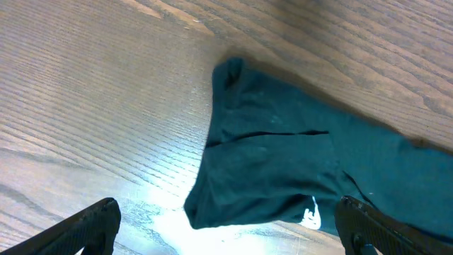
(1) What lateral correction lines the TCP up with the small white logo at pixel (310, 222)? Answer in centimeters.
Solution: Close to 9.2 centimeters to the right.
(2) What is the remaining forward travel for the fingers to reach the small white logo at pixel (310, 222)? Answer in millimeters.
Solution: 114 millimeters forward.
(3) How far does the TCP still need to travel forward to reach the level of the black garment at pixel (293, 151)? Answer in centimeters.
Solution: 14.1 centimeters ahead.
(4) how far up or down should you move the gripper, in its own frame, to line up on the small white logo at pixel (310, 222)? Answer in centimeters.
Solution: Shift 13.7 centimeters down.
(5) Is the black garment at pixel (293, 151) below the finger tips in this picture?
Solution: No.
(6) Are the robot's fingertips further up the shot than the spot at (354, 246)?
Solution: Yes.
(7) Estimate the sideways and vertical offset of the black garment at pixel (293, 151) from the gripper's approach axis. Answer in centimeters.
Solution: Move 7.0 centimeters to the right and 6.0 centimeters down.
